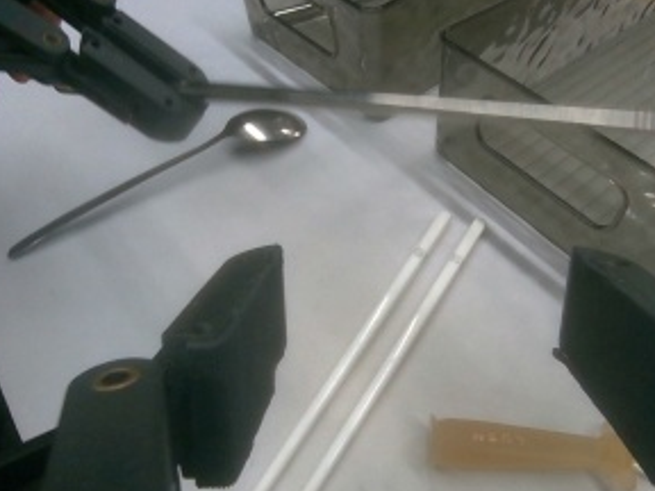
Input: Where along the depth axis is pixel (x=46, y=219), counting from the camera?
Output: Measured from the camera, pixel (x=46, y=219) is 29.7 cm away.
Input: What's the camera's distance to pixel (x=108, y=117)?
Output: Pixel (x=108, y=117) has a depth from the camera of 34.4 cm.
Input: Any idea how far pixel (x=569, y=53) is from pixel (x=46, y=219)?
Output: Straight-line distance, pixel (x=569, y=53) to pixel (x=46, y=219): 34.5 cm.
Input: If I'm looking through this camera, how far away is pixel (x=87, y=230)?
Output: Judging by eye, pixel (x=87, y=230) is 28.9 cm from the camera.
